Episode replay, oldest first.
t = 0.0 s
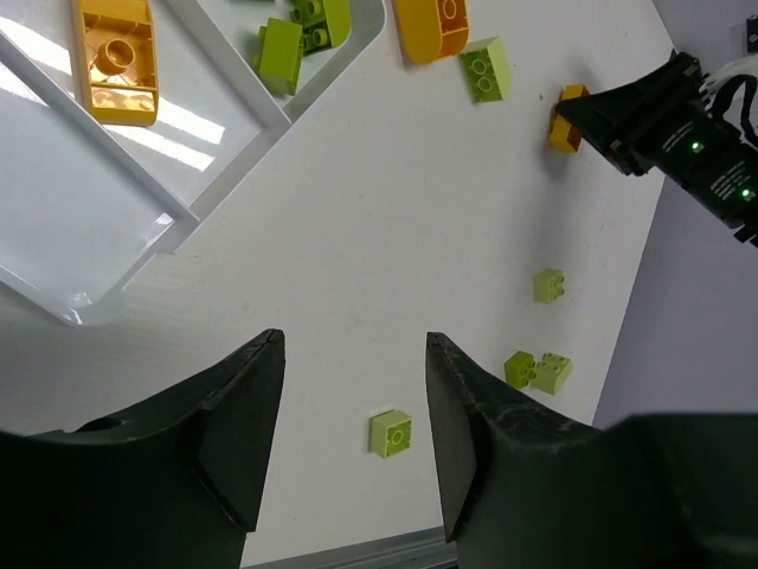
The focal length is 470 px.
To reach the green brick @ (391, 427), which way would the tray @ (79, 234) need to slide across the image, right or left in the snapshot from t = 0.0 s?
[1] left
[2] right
[2] right
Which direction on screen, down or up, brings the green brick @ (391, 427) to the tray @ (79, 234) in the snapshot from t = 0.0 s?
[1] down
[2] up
[2] up
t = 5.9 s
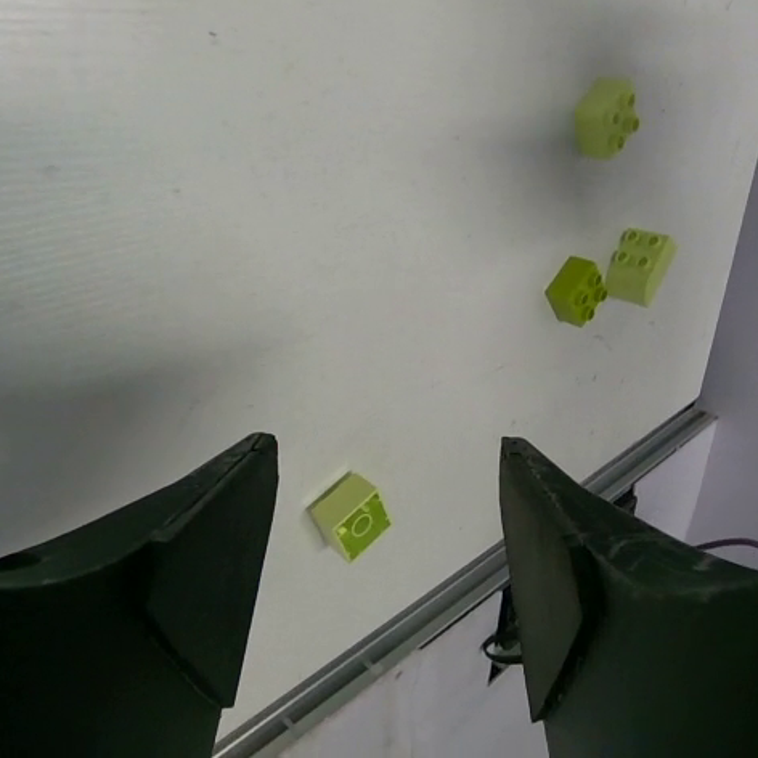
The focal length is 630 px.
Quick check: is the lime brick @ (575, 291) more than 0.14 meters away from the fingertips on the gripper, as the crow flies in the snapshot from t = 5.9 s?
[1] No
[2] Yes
[2] Yes
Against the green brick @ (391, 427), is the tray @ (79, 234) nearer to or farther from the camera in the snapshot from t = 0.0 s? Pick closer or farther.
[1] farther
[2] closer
[2] closer
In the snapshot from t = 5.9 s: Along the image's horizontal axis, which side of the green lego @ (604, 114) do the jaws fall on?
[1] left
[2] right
[1] left
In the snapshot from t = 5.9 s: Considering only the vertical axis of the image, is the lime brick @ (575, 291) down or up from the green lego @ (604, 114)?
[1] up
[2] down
[2] down
